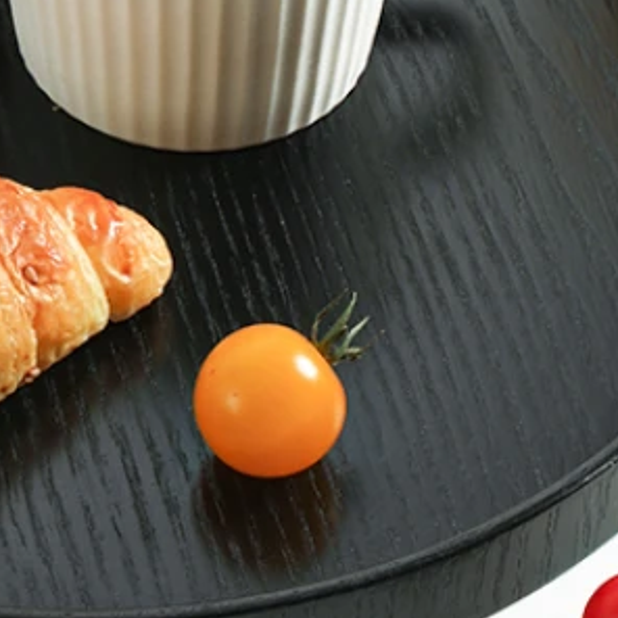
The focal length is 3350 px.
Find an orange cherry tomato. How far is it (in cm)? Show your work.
Pixel: (268, 401)
Opposite edges: (226, 337), (312, 464)
Apparent size = √((312 - 226)² + (464 - 337)²) = 153 px
Real size ≈ 2.9 cm
Depth = focal length · real size / apparent size = 3350 · 2.9 / 153 = 63.5 cm
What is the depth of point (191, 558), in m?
0.640
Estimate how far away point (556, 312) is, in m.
0.687
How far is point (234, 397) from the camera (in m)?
0.642
